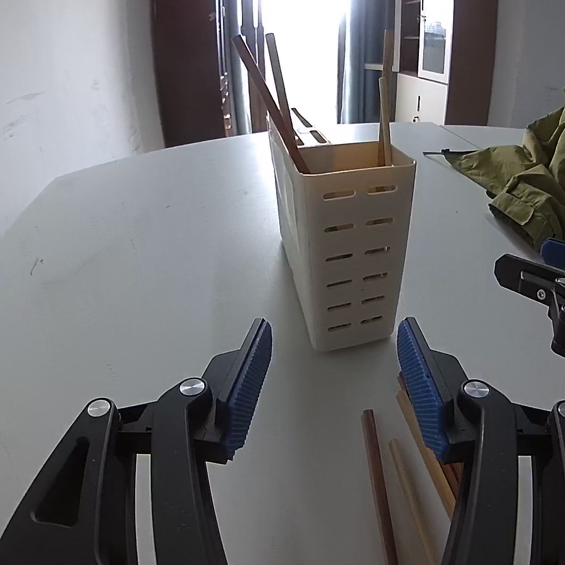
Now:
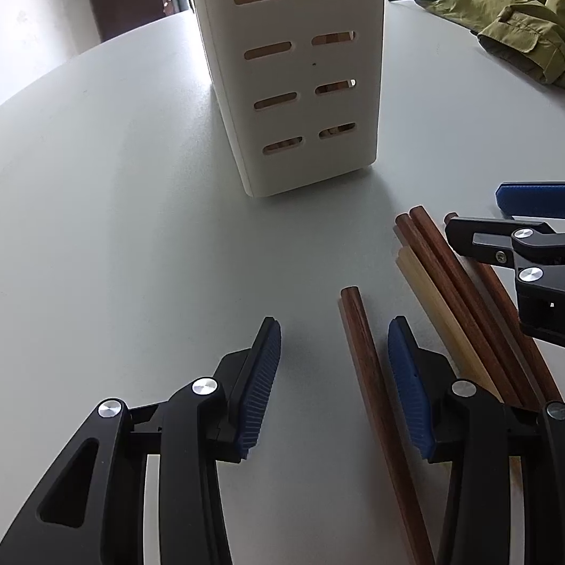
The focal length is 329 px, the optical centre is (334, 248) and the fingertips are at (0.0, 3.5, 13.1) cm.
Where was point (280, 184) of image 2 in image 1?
[333, 345]
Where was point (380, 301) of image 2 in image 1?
[386, 422]
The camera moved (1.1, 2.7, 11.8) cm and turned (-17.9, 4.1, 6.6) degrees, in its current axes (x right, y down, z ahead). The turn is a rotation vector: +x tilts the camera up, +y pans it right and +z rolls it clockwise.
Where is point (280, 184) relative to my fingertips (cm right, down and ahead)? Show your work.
Match in image 1: (333, 345)
Lens distortion: too large to triangulate
Depth ≈ 16.1 cm
Right of the camera = (x − centre x) × depth ÷ focal length = (280 − 334) × 16.1 ÷ 329 = -2.6 cm
Down from the camera = (y − centre y) × depth ÷ focal length = (184 − 248) × 16.1 ÷ 329 = -3.1 cm
From the fingertips = (right, down, depth) − fingertips = (-2.6, -3.1, 16.1) − (0.0, 3.5, 13.1) = (-2.6, -6.6, 3.0) cm
Between the fingers? no
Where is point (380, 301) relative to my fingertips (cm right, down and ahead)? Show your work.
Match in image 1: (386, 422)
Lens distortion: too large to triangulate
Depth ≈ 13.4 cm
Right of the camera = (x − centre x) × depth ÷ focal length = (380 − 334) × 13.4 ÷ 329 = 1.9 cm
Down from the camera = (y − centre y) × depth ÷ focal length = (301 − 248) × 13.4 ÷ 329 = 2.2 cm
From the fingertips = (right, down, depth) − fingertips = (1.9, 2.2, 13.4) − (0.0, 3.5, 13.1) = (1.9, -1.3, 0.3) cm
Between the fingers? maybe
